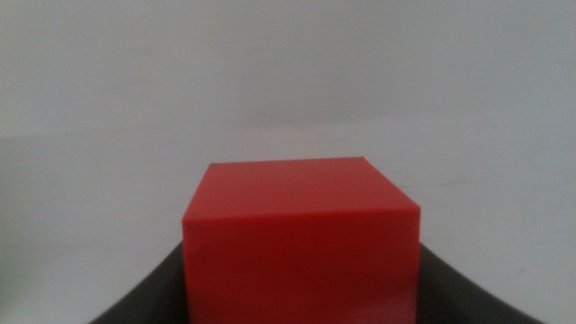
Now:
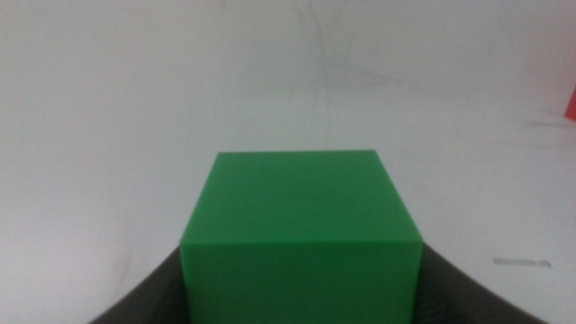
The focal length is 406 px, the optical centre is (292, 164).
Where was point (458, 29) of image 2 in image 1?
[138, 206]
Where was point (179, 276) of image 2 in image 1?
on the gripper
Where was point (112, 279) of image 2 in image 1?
out of view
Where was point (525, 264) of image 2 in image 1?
out of view
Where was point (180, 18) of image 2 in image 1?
out of view
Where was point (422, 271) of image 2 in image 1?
on the gripper
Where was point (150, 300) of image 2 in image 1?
on the gripper
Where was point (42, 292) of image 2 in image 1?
out of view
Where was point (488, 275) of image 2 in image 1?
out of view
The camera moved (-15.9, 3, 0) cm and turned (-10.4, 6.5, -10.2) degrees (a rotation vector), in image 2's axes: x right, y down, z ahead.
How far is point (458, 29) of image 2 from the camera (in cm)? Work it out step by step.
Match in image 1: (138, 206)
Lens distortion: small
Corrected for the turn = (138, 206) rotated by (10.4, -6.5, 10.2) degrees = (83, 99)
Disparity in x = 83 - 458 = -375 px
Pixels from centre = 83 - 292 = -209 px
Depth = (focal length * move right - pixels from centre * move ahead) / disparity = (406 * (-15.9) - (-209) * 0) / (-375) = (-6455.4 - 0) / (-375) = -6455.4 / (-375) = 17.2 cm
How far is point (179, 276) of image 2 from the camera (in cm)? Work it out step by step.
Match in image 1: it moves with the camera, so can't triangulate
Depth ≈ 9.2 cm
